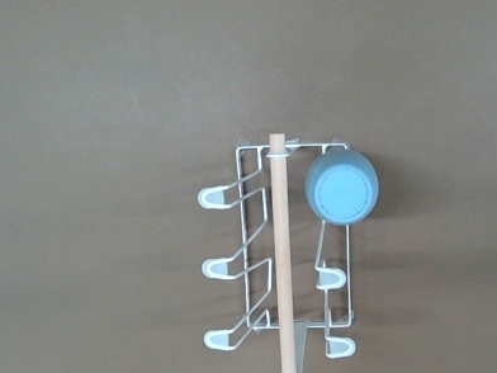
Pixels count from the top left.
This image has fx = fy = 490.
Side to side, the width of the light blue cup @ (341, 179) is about 2.7 inches.
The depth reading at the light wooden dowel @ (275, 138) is 16.4 inches.
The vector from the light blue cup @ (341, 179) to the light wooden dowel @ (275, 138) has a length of 2.7 inches.
